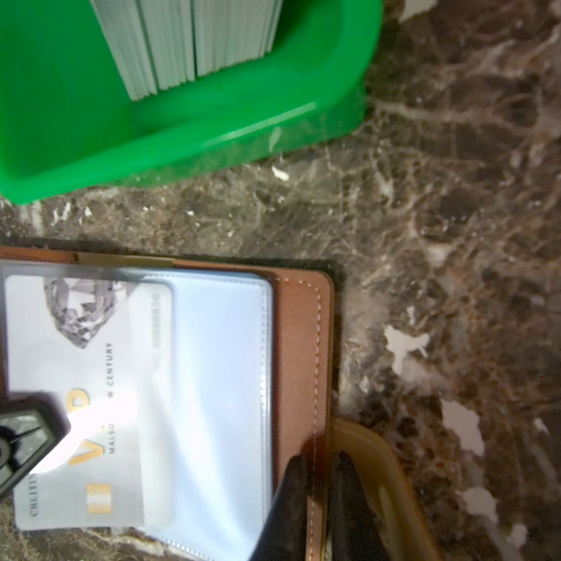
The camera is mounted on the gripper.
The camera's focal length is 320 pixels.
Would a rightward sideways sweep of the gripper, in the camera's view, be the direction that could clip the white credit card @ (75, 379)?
no
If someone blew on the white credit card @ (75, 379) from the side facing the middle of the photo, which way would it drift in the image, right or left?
left
